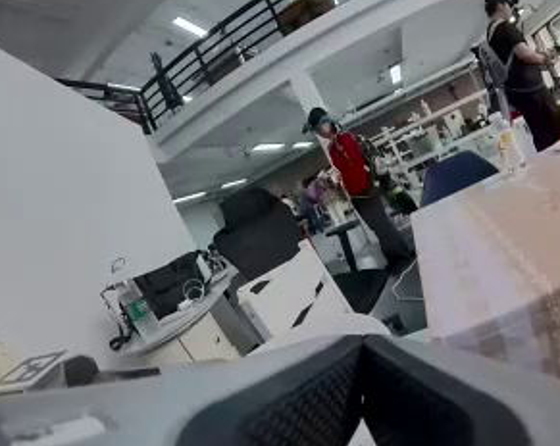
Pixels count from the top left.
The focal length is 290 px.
The estimated depth of the point at (262,35) from the camera is 3.5 meters.
The range from the camera to the point at (110,131) is 1.9 meters.
The distance between the lens and the point at (231,72) is 3.5 meters.
Of the point at (191,129) and the point at (455,81), the camera is closer to the point at (455,81).
Measured from the camera, the point at (174,266) is 1.4 meters away.
Measured point to point, the point at (191,129) and the point at (110,131) are 2.2 meters apart.
The point at (489,283) lies at roughly 0.3 meters from the camera.
